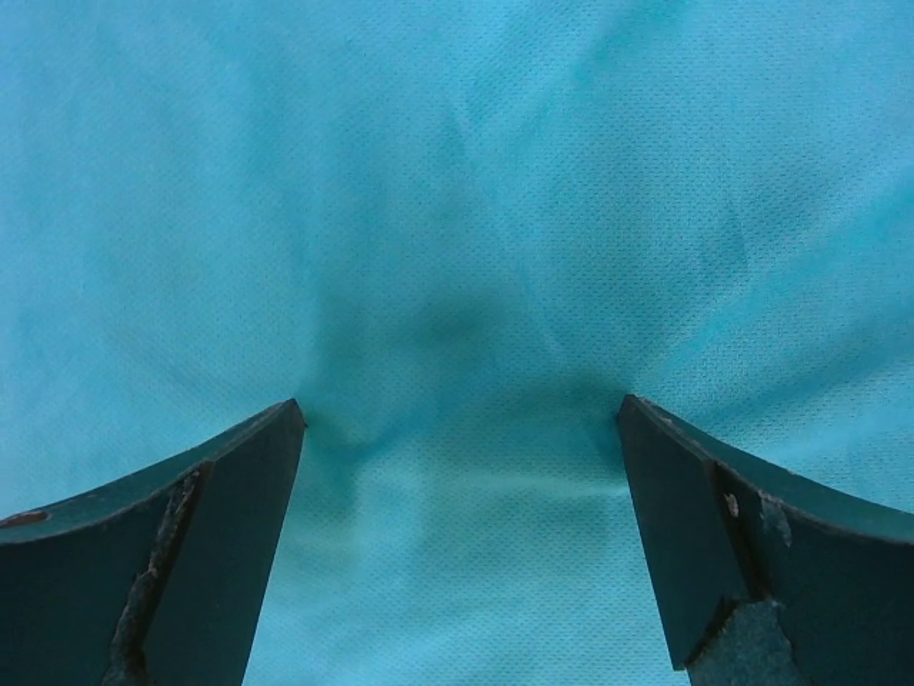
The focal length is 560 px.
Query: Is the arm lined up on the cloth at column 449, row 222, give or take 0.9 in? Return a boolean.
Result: False
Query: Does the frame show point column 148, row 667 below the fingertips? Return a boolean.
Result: True
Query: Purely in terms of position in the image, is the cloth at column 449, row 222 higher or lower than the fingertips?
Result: Higher
